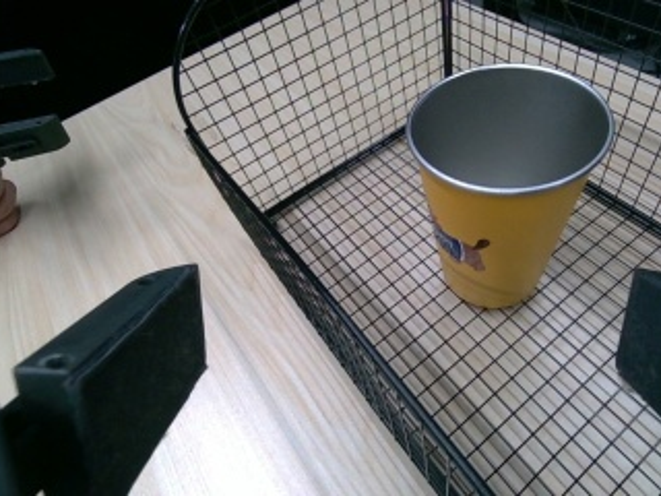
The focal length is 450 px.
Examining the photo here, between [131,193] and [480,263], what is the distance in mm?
320

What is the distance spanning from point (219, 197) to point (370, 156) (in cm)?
13.0

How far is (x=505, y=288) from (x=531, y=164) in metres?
0.073

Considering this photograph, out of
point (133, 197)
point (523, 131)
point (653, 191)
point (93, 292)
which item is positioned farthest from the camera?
point (133, 197)

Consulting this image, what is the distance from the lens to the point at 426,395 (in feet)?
0.803

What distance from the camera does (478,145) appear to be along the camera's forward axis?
0.816 ft

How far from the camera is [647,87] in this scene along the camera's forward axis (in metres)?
0.347

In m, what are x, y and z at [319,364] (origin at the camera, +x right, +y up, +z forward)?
(-0.006, -0.071, 0.273)

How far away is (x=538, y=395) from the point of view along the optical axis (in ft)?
0.756

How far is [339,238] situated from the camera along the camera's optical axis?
326 mm

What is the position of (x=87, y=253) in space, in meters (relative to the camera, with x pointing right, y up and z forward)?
(-0.195, -0.004, 0.376)

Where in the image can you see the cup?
(507, 187)

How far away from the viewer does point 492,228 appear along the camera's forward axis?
0.188 m

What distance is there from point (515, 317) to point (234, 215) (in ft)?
0.683

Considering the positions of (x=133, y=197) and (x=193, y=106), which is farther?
(x=193, y=106)

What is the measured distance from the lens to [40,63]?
38.3 centimetres

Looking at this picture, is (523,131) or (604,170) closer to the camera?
(523,131)

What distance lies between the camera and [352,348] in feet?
0.608
